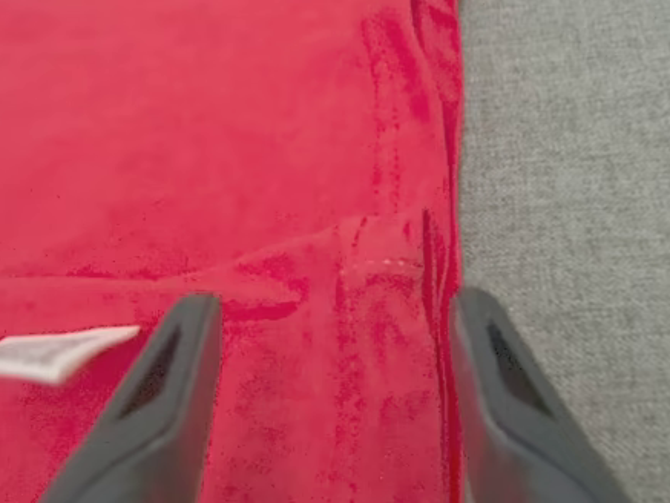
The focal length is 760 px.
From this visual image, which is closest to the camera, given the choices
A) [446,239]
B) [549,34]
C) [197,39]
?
[446,239]

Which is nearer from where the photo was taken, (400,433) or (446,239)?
(400,433)

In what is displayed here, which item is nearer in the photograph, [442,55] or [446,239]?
[446,239]

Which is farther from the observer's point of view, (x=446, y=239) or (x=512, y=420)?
(x=446, y=239)

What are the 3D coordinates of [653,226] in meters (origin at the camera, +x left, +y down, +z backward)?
(-0.062, -0.005, -0.143)

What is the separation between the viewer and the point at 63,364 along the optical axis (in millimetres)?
142

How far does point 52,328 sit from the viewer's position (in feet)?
0.504

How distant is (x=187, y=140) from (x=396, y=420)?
0.092 meters

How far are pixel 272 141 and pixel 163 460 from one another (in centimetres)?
10.6

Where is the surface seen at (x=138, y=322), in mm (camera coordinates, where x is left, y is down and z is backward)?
(38, 14, -148)

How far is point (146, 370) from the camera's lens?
9.6cm

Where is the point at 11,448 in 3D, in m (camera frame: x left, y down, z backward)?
(0.062, 0.038, -0.143)

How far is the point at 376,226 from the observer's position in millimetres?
149

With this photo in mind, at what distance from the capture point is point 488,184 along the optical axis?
0.518 ft

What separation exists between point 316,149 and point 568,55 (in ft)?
0.207

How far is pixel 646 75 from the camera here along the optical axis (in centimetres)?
16.8

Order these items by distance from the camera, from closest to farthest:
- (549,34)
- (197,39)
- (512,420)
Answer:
1. (512,420)
2. (549,34)
3. (197,39)

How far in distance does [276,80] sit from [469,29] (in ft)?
0.165

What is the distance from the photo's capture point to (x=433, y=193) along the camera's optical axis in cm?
15.4

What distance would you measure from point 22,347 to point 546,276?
0.103 meters

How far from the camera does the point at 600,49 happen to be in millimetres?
176

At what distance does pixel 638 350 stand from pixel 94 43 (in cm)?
16.9

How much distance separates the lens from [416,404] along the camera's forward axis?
0.127 meters
